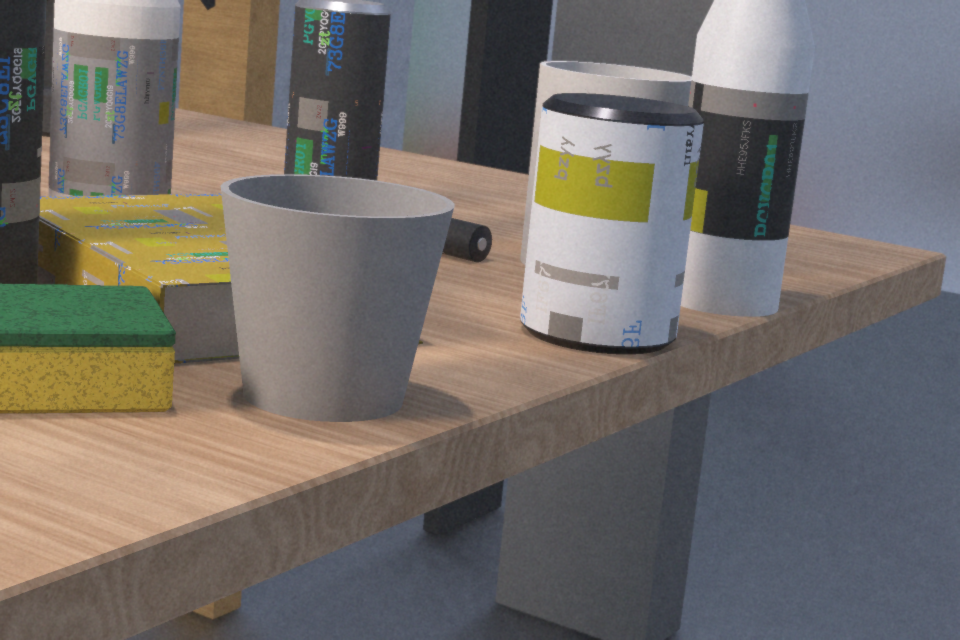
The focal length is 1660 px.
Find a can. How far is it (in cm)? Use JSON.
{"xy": [610, 222], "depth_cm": 73.4}
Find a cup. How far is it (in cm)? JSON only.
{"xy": [330, 290], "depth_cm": 59.3}
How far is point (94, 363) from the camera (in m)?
0.592
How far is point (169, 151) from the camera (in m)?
0.942
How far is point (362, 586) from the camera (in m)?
2.529
